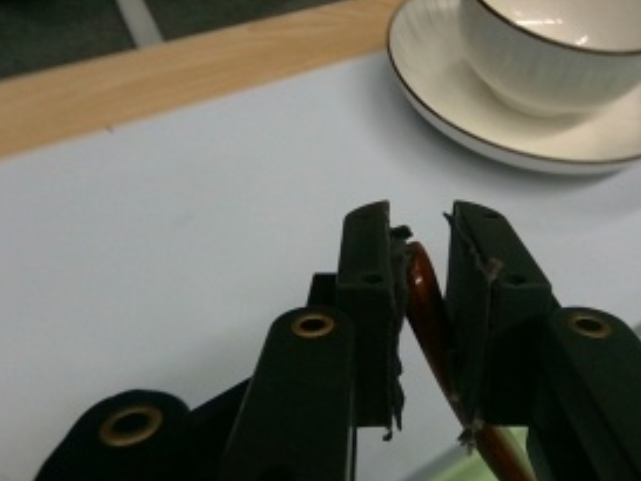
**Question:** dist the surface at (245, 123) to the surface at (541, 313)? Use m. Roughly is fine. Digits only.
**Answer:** 0.25

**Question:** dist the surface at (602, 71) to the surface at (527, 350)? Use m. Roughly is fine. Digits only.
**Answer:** 0.20

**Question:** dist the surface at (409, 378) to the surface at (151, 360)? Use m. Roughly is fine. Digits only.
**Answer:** 0.10

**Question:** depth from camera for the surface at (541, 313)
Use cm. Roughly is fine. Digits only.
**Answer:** 7

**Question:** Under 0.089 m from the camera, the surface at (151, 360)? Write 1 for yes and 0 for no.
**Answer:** 0

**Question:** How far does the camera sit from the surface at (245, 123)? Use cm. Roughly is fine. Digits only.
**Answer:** 29

